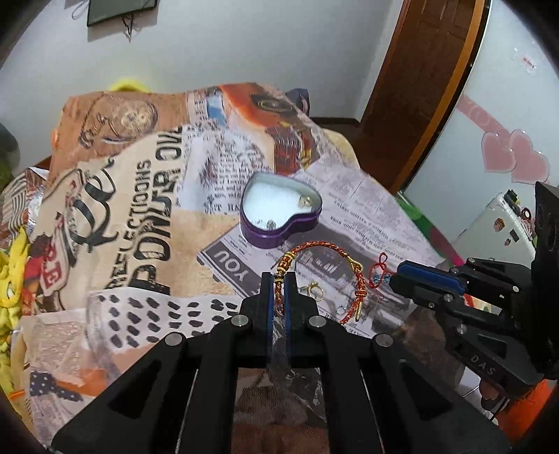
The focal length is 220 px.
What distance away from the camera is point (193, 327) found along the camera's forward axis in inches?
5.87

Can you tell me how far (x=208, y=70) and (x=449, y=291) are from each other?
1.445 meters

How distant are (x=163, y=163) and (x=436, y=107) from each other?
73.78 inches

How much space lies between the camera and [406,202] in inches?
45.82

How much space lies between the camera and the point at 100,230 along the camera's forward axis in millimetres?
186

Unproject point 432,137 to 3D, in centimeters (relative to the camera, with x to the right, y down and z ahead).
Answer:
(80.5, -46.8, 86.0)

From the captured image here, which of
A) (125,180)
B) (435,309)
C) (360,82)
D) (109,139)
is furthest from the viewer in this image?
(360,82)

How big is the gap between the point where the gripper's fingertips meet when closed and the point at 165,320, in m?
0.106

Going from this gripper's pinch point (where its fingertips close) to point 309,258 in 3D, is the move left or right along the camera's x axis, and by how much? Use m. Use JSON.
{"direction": "right", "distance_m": 0.032}

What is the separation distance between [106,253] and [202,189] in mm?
141

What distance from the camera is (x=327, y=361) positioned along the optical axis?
0.198 feet

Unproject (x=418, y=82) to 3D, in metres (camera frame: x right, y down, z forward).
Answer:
(1.150, -1.185, 1.207)

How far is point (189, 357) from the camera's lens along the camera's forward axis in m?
0.062

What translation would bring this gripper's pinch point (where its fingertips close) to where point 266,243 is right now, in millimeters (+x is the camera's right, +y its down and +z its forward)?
(-15, -15, 104)

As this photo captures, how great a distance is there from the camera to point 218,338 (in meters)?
0.068

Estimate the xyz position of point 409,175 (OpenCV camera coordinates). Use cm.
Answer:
(76.4, -29.4, 108.5)

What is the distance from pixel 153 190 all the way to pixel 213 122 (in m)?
0.287

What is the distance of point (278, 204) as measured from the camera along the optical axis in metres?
0.258

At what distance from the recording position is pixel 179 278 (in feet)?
0.598

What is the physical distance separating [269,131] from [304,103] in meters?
1.003

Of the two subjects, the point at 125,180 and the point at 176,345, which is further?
the point at 125,180

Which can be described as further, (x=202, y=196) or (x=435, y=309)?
(x=202, y=196)

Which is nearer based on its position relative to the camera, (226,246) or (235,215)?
(226,246)

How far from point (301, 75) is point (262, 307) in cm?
171.2

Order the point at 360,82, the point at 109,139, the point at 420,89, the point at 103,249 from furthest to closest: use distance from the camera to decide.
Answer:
the point at 360,82 > the point at 420,89 > the point at 109,139 > the point at 103,249

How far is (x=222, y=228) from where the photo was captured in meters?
0.250

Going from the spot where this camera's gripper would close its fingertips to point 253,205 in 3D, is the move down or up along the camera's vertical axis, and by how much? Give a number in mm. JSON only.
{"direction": "up", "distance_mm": 58}
